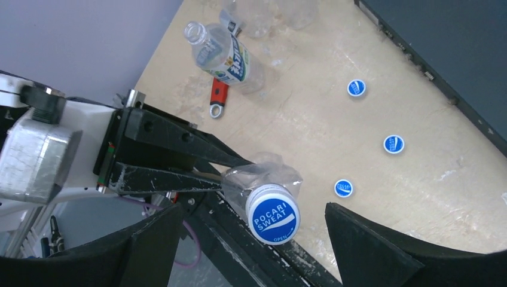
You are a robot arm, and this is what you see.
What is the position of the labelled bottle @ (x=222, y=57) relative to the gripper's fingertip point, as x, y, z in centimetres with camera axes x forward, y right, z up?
(24.9, -5.2, 17.2)
